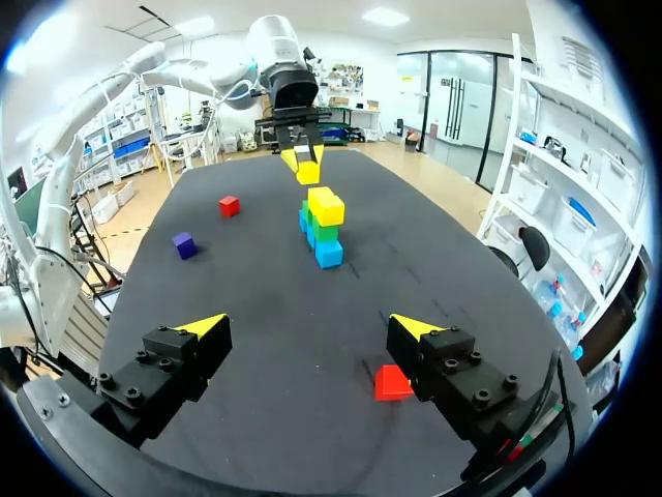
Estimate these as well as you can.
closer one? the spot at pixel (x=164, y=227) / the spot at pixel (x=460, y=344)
spot at pixel (x=460, y=344)

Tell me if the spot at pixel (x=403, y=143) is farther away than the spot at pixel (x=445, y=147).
yes

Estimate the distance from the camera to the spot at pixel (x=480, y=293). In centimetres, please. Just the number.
26

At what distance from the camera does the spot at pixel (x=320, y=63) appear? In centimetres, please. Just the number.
328

